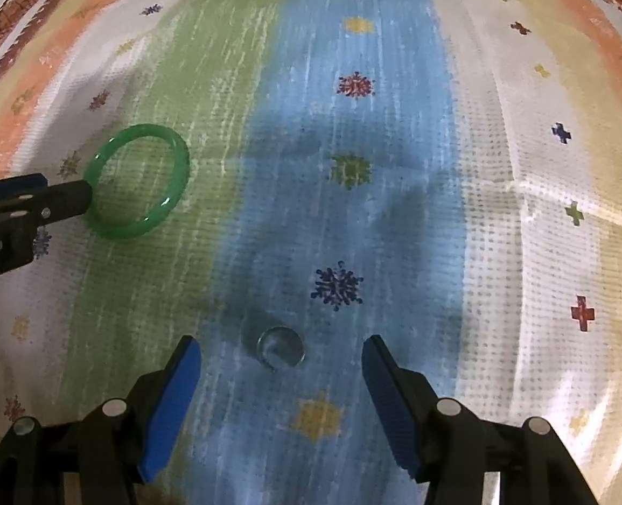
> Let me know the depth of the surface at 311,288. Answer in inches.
6 inches
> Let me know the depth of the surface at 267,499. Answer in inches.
5 inches
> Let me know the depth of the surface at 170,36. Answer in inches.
8 inches
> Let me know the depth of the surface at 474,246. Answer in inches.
6 inches
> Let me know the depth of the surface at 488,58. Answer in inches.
7 inches
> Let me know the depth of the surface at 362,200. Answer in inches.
6 inches
